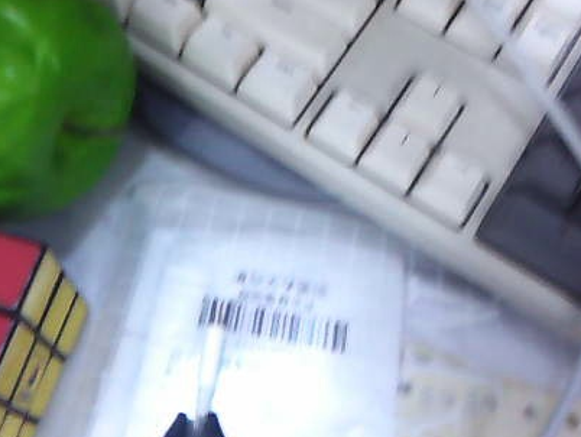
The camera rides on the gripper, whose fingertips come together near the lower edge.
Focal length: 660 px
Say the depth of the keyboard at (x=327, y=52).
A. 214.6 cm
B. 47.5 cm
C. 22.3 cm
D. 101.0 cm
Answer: C.
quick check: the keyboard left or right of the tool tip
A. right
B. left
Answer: A.
